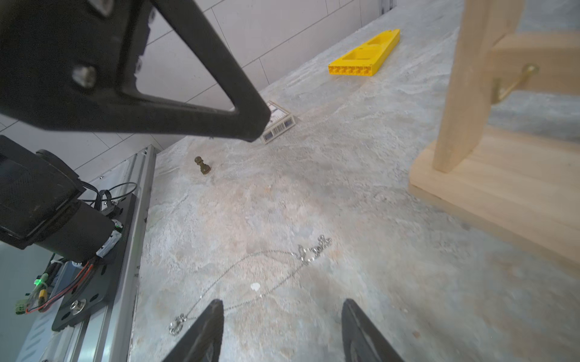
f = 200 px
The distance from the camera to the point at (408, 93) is 27.8 cm.
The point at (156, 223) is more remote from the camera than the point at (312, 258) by 12.5 cm.
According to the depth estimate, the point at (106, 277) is 24.8 cm from the camera.
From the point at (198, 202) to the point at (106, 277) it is 13.3 cm.
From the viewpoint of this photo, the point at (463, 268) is 13.3 cm away.
